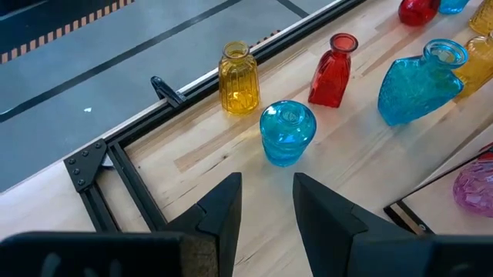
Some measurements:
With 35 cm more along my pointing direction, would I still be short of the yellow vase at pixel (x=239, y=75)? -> No.
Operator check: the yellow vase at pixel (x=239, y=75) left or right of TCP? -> Left.
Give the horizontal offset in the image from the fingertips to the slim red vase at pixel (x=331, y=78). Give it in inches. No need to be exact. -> Right: 4 in.
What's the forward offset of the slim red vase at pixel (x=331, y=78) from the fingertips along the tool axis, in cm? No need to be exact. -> About 28 cm.
